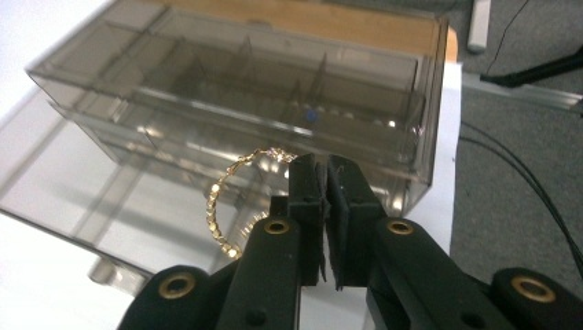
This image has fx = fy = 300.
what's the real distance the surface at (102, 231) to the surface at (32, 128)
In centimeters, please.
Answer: Approx. 14.6cm
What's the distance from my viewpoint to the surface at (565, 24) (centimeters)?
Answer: Approx. 134.0cm
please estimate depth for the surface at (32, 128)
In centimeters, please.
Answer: Approx. 29.0cm
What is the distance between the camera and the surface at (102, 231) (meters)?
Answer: Approx. 0.235m
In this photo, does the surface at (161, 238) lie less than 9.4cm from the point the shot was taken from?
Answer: No
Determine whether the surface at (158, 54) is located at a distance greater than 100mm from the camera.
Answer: Yes
